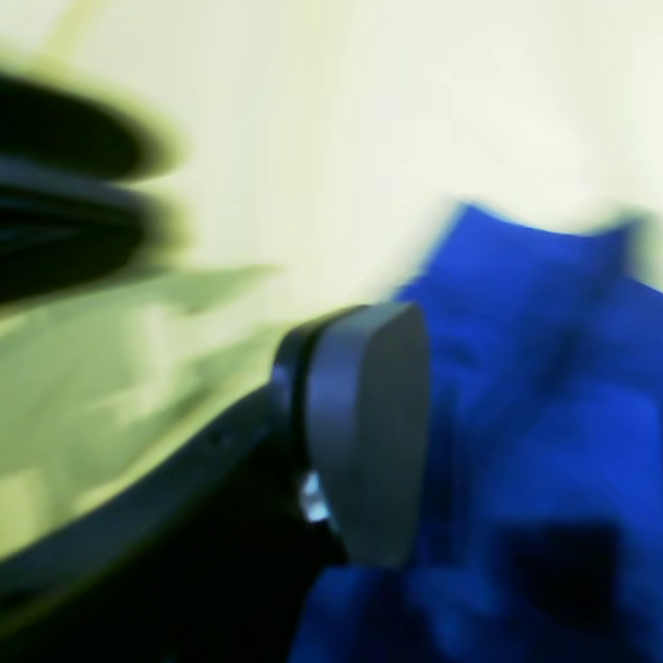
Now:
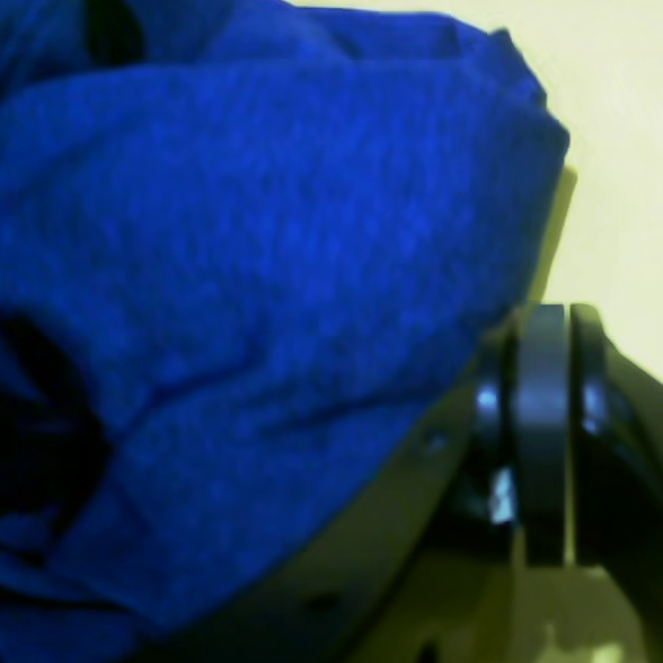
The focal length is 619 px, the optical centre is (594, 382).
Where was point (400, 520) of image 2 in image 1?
on the gripper
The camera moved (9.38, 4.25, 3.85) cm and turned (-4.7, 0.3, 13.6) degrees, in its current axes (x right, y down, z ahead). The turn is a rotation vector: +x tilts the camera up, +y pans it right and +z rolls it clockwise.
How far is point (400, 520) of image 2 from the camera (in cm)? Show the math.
In image 1: it moves with the camera, so can't triangulate
Depth by eye: about 7.2 cm
